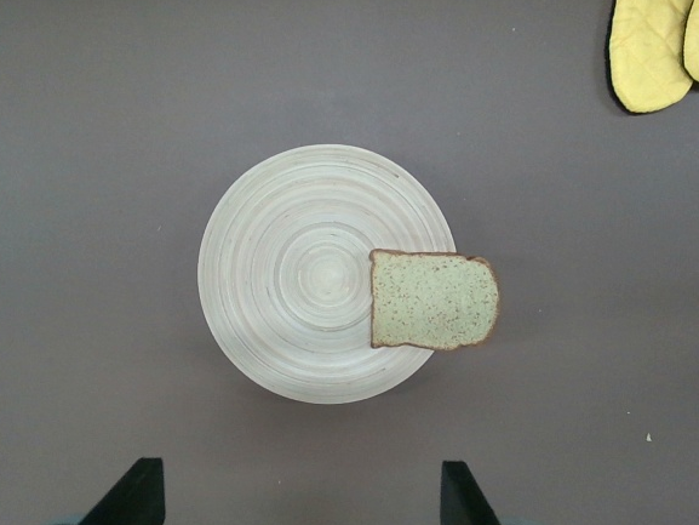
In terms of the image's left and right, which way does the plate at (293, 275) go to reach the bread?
right
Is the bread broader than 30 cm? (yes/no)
no
